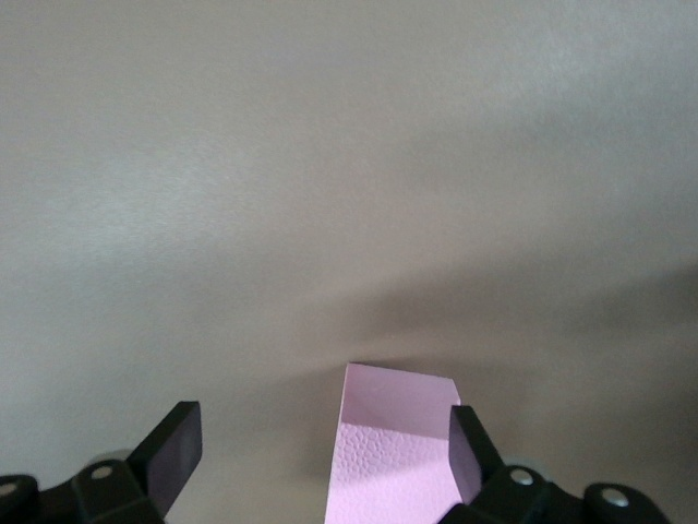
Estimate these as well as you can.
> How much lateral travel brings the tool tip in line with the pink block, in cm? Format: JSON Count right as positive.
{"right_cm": 2.7}
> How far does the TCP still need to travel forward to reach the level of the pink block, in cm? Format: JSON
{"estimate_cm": 1.5}
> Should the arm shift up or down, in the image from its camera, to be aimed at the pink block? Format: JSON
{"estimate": "down"}
